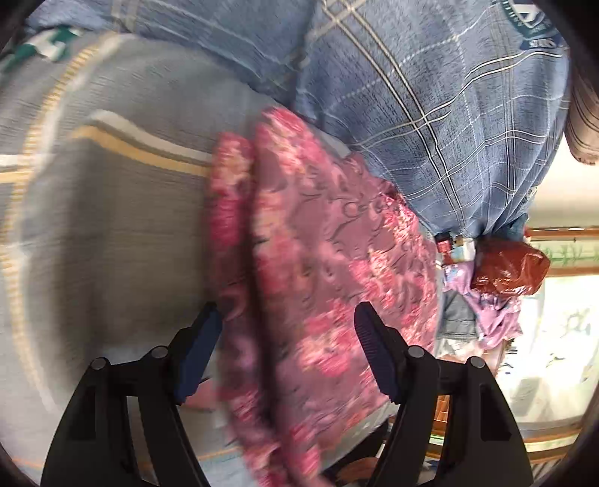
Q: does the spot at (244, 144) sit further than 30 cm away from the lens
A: no
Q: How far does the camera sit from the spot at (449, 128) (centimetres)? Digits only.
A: 21.1
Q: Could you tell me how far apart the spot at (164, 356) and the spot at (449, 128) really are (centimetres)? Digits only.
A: 34.2
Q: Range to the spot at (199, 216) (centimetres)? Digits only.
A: 13.6
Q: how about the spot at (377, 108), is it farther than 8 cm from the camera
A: yes
